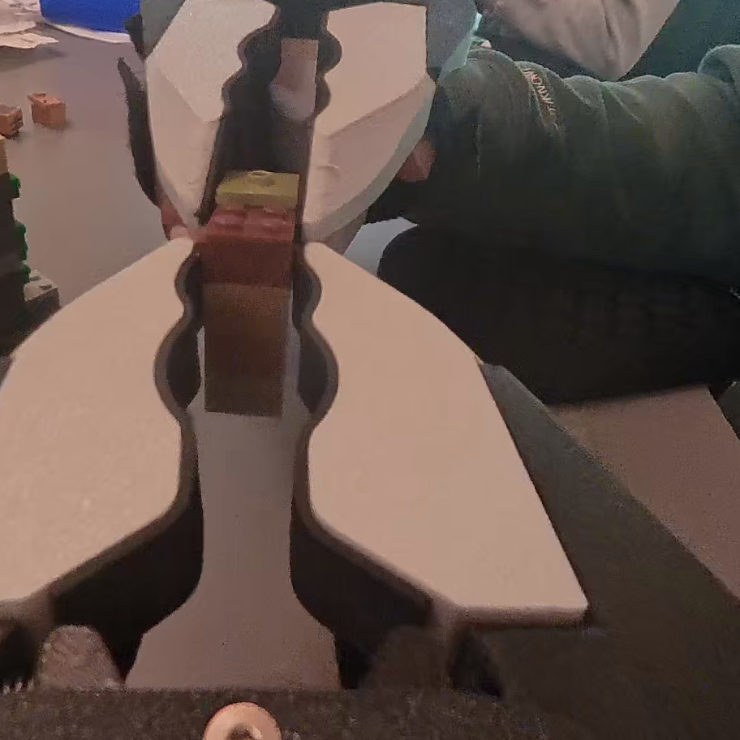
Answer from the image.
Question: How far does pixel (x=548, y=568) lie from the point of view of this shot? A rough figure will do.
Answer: It's 7 cm away.

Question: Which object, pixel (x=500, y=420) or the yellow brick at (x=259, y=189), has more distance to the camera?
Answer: That would be the yellow brick at (x=259, y=189).

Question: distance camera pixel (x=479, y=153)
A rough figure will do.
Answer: It's roughly 29 cm from the lens.

